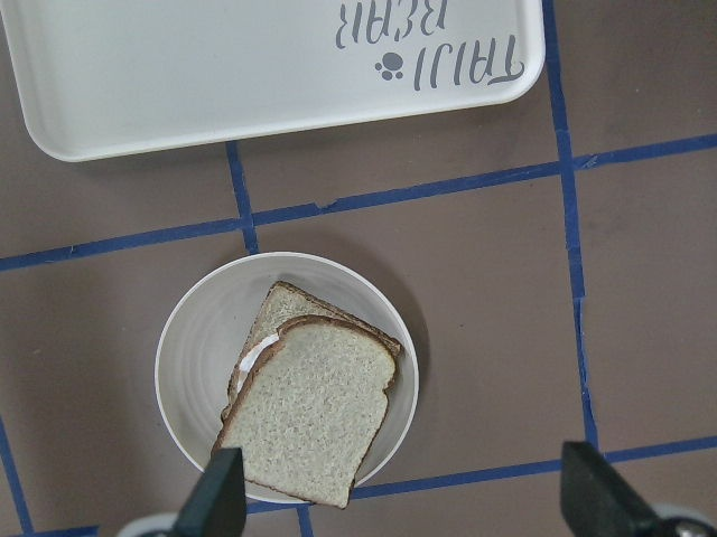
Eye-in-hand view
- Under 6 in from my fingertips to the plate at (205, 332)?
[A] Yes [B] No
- [B]
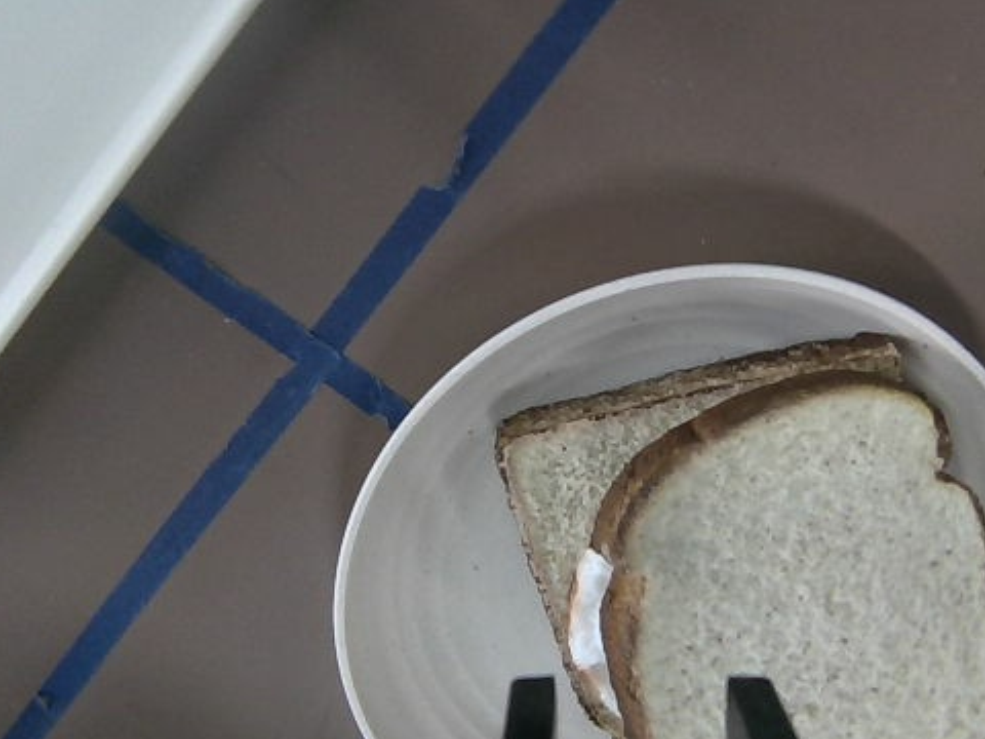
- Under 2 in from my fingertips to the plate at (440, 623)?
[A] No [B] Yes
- [A]
